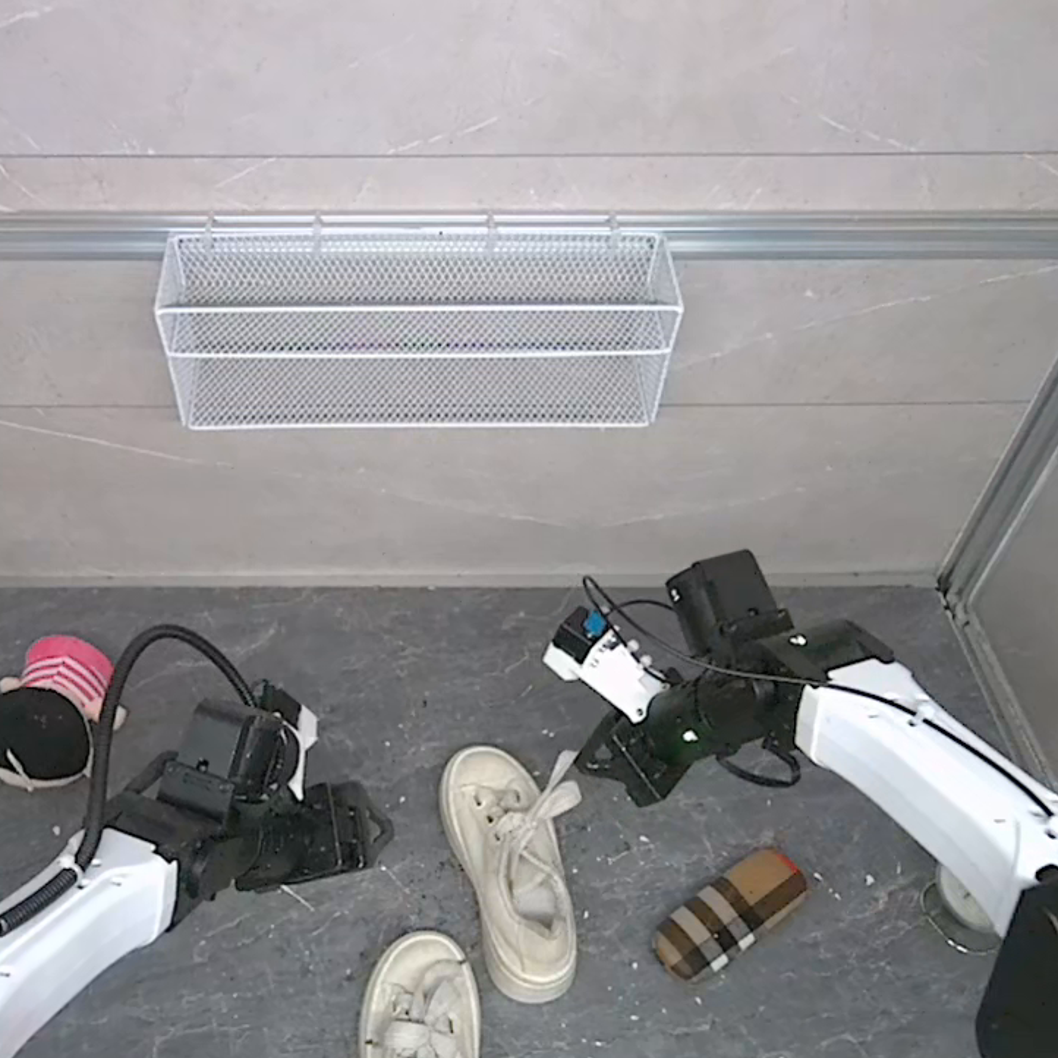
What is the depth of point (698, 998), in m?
0.921
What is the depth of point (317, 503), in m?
1.192
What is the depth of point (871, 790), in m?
0.610
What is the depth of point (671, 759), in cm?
79.5
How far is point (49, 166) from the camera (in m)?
0.903
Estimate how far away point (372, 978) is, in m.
0.897
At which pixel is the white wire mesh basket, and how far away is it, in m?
(241, 349), 0.956 m
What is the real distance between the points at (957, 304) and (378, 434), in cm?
56.7
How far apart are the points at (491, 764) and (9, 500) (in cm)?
61.0
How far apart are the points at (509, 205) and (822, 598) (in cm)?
58.7
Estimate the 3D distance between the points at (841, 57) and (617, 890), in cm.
71.6
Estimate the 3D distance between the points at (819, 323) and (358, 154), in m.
0.465
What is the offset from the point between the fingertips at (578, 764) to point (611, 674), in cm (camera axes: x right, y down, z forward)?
1.2, -7.5, -8.3
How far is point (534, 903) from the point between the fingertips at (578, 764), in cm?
13.0
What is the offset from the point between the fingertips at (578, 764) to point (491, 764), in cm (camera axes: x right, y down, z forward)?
-6.1, 1.1, 13.4
